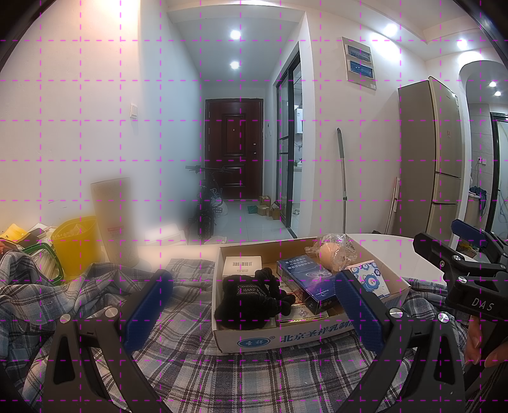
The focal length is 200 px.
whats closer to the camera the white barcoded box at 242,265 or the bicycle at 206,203 white barcoded box
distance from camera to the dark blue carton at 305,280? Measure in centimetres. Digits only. 22
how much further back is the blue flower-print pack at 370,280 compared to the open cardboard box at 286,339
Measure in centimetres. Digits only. 4
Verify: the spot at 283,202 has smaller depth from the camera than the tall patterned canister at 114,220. nope
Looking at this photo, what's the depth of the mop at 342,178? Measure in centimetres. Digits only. 142
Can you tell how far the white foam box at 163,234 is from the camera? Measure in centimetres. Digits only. 123
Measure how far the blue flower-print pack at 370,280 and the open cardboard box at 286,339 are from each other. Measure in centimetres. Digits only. 13
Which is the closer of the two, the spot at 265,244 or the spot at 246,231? spot at 265,244
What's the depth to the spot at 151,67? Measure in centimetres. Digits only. 103
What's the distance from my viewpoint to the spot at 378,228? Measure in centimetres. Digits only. 159
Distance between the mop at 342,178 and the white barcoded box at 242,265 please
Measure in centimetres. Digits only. 141
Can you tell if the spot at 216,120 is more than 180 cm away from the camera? yep
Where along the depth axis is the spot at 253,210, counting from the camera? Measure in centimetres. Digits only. 339
